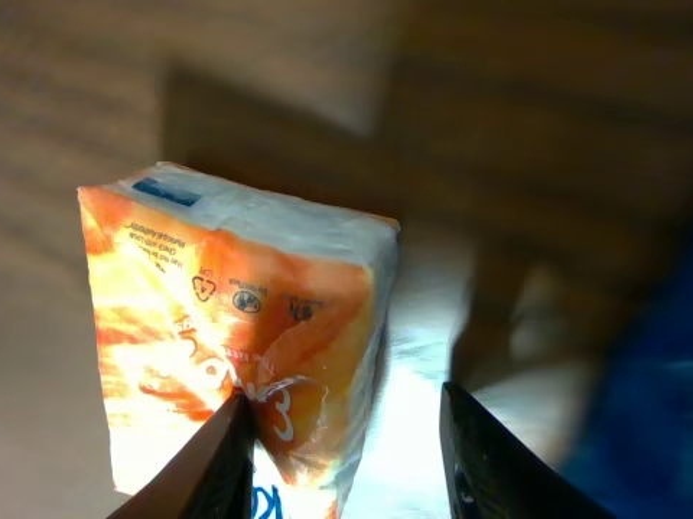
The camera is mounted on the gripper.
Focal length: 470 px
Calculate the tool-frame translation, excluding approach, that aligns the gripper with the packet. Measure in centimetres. 1.6 cm left / 3.6 cm up
